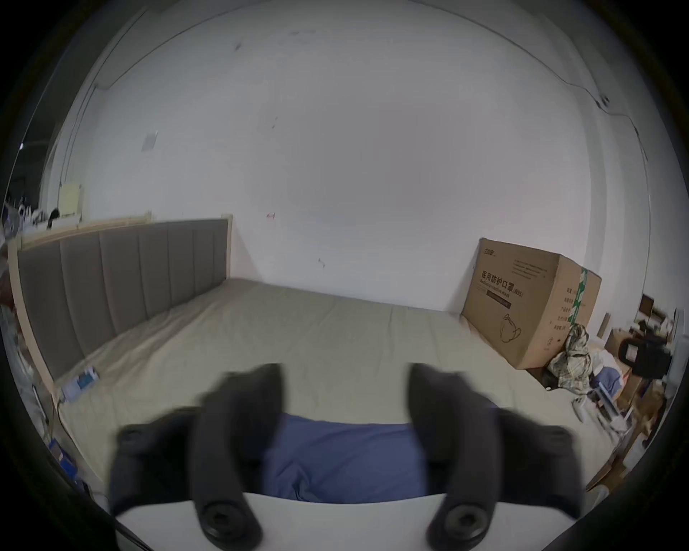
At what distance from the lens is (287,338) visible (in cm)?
67.2

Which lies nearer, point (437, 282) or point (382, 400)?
point (382, 400)

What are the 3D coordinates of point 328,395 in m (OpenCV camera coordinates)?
(-0.041, 0.299, 0.456)

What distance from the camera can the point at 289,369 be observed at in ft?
1.710

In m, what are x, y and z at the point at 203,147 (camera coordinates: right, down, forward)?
(-0.973, -0.885, 0.991)

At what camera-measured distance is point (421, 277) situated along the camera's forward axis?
3.754 feet

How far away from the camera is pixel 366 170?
1.008m

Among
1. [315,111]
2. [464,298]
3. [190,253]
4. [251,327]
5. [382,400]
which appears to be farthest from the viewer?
[464,298]

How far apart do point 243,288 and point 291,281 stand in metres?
0.288

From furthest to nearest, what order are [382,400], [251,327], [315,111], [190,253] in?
1. [315,111]
2. [190,253]
3. [251,327]
4. [382,400]

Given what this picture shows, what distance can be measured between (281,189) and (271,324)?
2.481 feet

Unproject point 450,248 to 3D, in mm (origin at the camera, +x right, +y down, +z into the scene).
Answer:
(626, -165, 1093)

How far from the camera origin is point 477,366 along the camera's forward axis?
626 mm

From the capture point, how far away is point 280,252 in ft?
3.775

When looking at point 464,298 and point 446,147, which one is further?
point 464,298

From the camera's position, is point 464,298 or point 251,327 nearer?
point 251,327

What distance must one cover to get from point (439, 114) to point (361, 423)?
1.492m

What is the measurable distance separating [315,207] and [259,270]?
50.9 centimetres

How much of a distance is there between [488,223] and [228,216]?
1.599m

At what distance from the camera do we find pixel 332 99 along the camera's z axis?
89.8cm

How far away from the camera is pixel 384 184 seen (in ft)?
3.358

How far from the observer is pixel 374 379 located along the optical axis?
537 millimetres

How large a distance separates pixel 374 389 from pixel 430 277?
2.725ft
